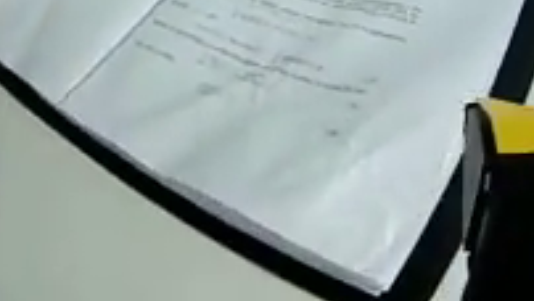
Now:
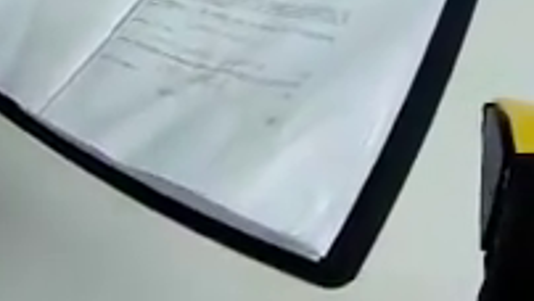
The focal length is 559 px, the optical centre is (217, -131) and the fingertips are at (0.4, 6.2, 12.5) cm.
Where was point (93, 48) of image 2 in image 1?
[124, 33]
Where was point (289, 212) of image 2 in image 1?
[353, 242]
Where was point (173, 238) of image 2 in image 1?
[213, 258]
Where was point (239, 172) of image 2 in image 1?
[296, 192]
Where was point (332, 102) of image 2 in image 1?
[404, 113]
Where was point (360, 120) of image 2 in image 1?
[435, 134]
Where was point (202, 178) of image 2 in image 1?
[252, 196]
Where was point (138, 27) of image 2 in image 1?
[177, 12]
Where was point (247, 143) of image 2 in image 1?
[305, 157]
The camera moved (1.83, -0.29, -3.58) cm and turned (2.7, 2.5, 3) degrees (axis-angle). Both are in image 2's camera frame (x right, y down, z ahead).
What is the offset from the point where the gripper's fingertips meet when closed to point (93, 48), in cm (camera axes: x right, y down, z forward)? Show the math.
Match in image 1: (124, 33)
Lens distortion: too large to triangulate
Depth by eye ≈ 33.0 cm
Right of the camera ≈ -7.7 cm
Down from the camera ≈ 11.2 cm
From the fingertips = (right, down, depth) - fingertips = (-7.7, 11.2, 33.0) - (0.4, 6.2, 12.5) = (-8.1, 5.0, 20.5) cm
Between the fingers? no
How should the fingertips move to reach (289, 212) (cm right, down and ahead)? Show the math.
Match in image 1: (353, 242)
Lens distortion: too large to triangulate
Depth by eye ≈ 19.0 cm
Right of the camera ≈ 2.8 cm
Down from the camera ≈ 13.6 cm
From the fingertips = (right, down, depth) - fingertips = (2.8, 13.6, 19.0) - (0.4, 6.2, 12.5) = (2.4, 7.4, 6.5) cm
Between the fingers? no
